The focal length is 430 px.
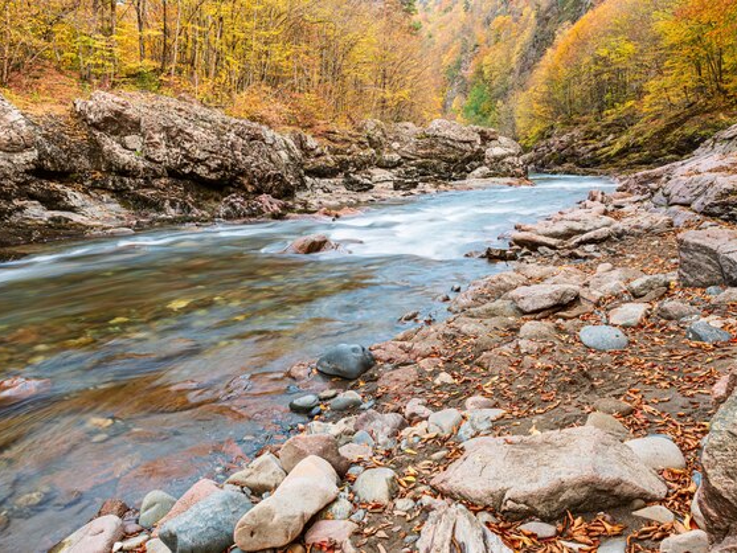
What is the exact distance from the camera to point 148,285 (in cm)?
869

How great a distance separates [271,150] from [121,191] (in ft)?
21.8

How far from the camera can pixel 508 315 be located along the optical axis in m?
5.43

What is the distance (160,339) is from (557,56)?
203 ft

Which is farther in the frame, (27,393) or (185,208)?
(185,208)

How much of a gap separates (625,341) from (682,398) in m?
1.20

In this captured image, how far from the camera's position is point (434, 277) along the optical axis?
892cm

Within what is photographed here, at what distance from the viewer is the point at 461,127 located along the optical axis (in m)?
37.1

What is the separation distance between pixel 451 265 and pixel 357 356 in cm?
565

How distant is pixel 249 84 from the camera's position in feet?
86.1

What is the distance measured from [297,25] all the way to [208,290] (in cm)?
2840

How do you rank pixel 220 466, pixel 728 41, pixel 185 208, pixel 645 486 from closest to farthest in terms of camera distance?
pixel 645 486
pixel 220 466
pixel 185 208
pixel 728 41

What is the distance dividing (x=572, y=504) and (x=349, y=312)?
16.8ft

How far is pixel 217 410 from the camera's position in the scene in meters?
4.07

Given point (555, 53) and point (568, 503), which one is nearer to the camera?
point (568, 503)

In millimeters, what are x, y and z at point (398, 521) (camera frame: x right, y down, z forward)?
(152, 1248, 2198)

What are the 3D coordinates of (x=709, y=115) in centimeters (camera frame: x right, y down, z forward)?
(1955, -923, 2521)

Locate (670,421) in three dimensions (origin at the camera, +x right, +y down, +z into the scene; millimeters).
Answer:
(1769, 851, 2577)

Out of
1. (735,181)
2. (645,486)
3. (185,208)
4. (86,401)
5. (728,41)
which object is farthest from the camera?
(728,41)

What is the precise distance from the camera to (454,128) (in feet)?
120

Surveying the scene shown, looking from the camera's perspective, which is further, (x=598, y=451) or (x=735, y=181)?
(x=735, y=181)

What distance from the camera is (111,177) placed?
1392 cm

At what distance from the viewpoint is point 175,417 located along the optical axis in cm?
396
